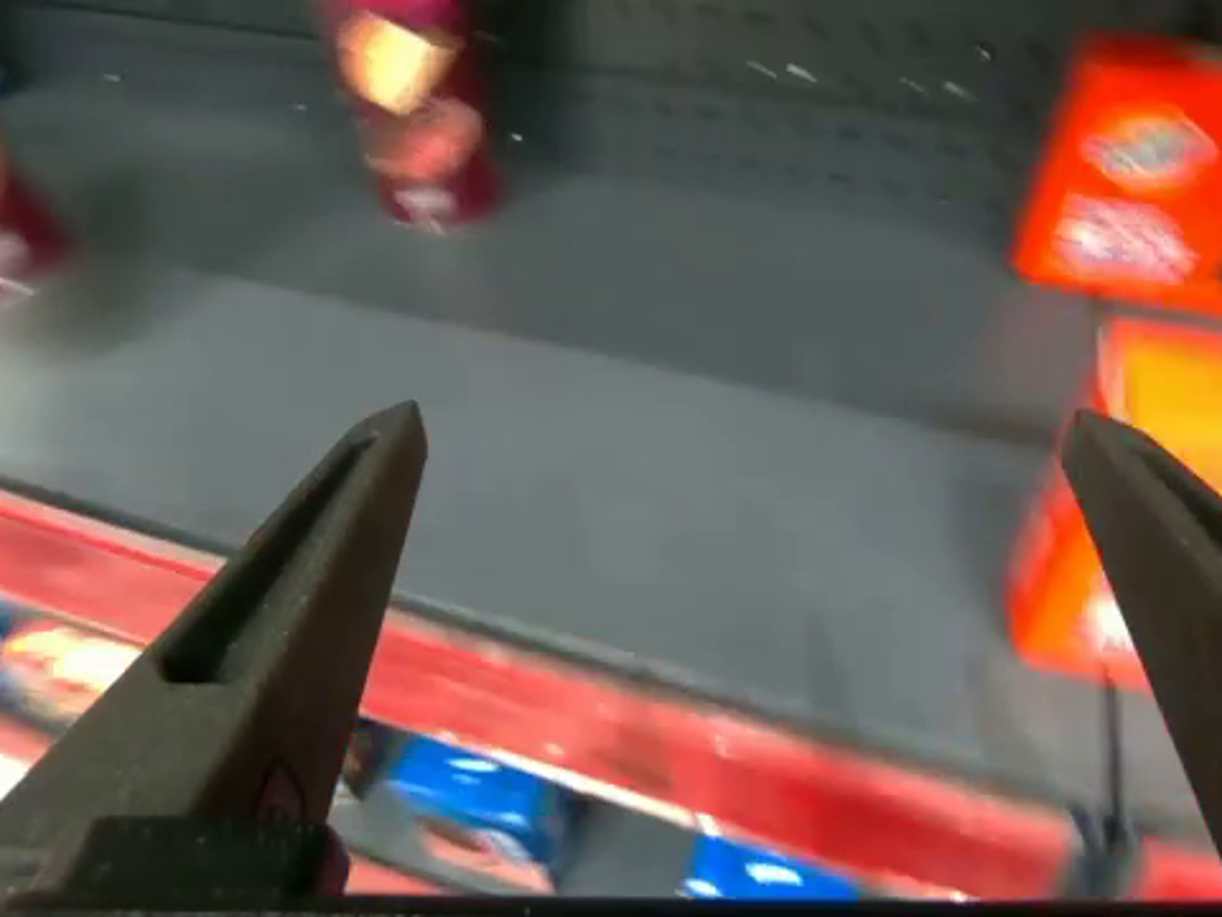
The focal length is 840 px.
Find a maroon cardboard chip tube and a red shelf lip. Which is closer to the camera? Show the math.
Maroon cardboard chip tube: at (408, 67), depth ≈ 37.8 cm
Red shelf lip: at (889, 824), depth ≈ 24.8 cm
Compare the depths: 24.8 < 37.8
Closer to the camera: red shelf lip
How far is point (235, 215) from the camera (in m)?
0.444
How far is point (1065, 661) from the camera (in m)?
0.259
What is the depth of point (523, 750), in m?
0.282
